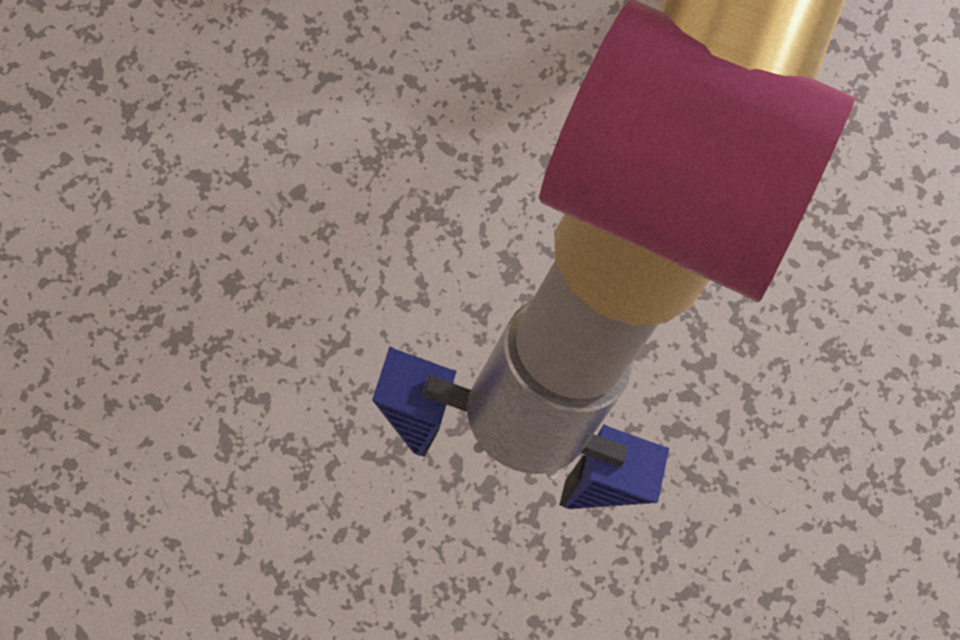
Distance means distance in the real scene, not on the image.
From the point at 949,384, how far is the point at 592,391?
0.57m

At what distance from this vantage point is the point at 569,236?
68.8 cm

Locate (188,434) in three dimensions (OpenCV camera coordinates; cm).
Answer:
(-19.4, 7.6, 124.7)

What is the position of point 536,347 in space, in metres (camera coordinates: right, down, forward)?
(0.022, 0.011, 0.746)

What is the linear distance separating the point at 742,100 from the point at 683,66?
0.02 meters

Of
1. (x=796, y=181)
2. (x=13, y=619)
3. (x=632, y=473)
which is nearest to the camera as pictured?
(x=796, y=181)

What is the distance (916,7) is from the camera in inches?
52.05

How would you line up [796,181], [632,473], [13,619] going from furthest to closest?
1. [13,619]
2. [632,473]
3. [796,181]

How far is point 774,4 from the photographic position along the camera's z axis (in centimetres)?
63.3

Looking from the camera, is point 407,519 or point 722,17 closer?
point 722,17

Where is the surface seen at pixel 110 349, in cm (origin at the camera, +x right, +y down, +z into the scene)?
(-24.8, 2.0, 126.1)

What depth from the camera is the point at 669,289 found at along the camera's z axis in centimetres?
67.8

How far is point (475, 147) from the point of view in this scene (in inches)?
51.03

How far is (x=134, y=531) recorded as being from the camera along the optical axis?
1231 millimetres

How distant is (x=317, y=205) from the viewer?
1.29 m

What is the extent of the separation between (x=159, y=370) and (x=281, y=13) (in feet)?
0.88

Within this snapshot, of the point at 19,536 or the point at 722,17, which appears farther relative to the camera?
the point at 19,536

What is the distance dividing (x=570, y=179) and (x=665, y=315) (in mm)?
87

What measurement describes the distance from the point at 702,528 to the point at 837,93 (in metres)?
0.63

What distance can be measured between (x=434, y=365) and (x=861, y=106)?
579 millimetres

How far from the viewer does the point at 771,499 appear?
1238mm

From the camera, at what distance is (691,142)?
0.62 meters
